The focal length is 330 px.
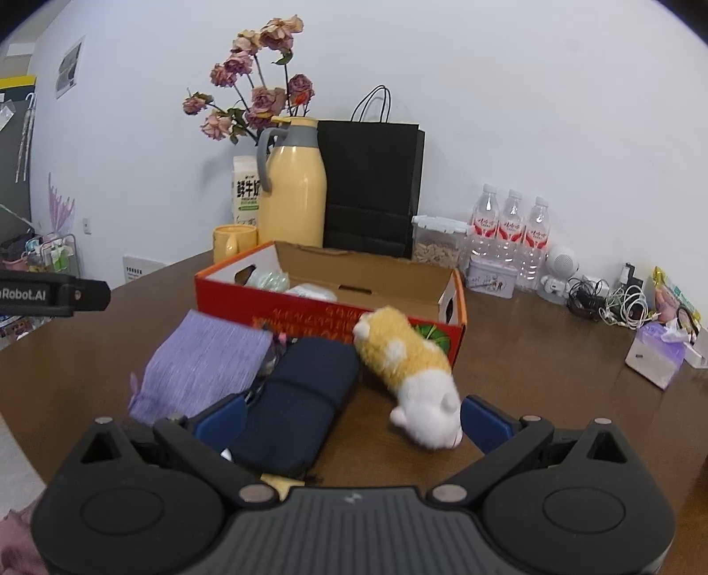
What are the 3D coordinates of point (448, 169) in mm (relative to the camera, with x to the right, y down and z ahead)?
(222, -353, 698)

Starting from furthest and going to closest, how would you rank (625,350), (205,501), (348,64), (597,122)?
(348,64), (597,122), (625,350), (205,501)

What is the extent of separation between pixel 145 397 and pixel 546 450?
11.38 inches

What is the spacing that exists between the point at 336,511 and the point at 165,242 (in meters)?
1.295

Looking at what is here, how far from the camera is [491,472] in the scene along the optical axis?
0.062 m

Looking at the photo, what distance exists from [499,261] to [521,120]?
0.348 metres

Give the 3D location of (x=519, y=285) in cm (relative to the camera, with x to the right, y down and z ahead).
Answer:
(38.5, -8.0, 70.0)

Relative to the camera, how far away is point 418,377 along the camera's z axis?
26.7cm

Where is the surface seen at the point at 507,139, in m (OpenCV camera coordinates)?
(0.353, -0.416, 0.618)

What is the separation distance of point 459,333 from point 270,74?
88.3 cm

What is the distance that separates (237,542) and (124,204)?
1.524 m

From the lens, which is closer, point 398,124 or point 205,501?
point 205,501

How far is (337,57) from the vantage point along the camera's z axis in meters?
0.654

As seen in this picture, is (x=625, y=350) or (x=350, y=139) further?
(x=350, y=139)

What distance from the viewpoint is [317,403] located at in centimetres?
24.8

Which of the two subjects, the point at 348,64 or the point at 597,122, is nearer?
the point at 597,122

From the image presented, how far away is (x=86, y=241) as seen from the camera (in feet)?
4.234

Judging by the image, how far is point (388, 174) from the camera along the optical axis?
2.119 feet

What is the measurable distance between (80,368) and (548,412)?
545mm

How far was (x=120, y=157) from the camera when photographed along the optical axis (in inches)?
39.87

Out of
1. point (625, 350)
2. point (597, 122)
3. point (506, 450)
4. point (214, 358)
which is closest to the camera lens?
point (506, 450)

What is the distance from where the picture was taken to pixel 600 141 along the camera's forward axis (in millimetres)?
528

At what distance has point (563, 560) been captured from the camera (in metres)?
0.033
